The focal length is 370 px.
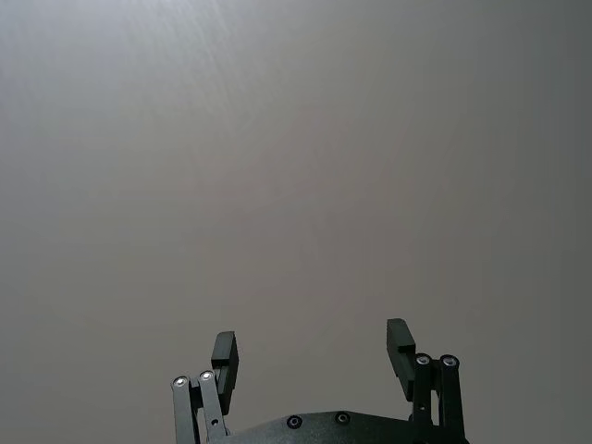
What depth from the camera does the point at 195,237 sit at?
0.305 m

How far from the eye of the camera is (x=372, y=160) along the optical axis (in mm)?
325

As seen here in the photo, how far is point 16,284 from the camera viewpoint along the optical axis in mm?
280

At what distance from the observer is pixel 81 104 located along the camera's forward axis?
283mm

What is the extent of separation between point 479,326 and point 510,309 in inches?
1.39

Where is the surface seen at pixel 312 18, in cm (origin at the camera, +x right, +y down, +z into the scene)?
(1.5, -17.8, 31.2)

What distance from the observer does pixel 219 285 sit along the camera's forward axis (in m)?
0.302

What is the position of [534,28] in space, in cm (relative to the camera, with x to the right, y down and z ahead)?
(22.5, -18.4, 33.9)

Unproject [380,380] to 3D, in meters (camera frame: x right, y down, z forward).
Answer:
(0.074, 0.137, 0.315)

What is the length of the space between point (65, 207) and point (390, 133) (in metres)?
0.277

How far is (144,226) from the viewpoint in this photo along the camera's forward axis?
299 millimetres

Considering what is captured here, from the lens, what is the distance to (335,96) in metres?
0.317

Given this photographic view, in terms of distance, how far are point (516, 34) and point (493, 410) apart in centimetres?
34.6

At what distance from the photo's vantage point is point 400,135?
327 millimetres

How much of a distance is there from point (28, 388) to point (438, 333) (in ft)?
1.120

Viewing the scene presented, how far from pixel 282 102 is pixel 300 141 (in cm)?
3.6

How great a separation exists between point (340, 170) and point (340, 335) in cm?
14.3

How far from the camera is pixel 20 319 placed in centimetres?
28.0
